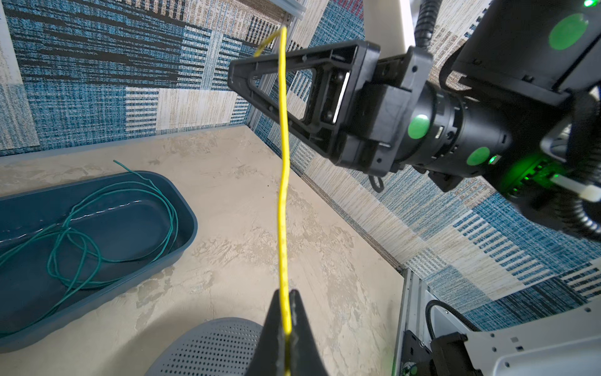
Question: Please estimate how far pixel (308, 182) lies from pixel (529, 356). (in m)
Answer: 0.597 meters

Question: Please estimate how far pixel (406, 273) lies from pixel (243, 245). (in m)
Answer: 0.522 meters

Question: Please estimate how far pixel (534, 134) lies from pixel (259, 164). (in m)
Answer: 0.580 meters

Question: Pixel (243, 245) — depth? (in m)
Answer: 0.445 meters

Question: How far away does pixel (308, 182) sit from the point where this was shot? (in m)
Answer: 0.779 meters

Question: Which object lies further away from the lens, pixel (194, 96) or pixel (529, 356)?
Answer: pixel (194, 96)

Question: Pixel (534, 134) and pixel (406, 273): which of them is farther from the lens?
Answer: pixel (406, 273)

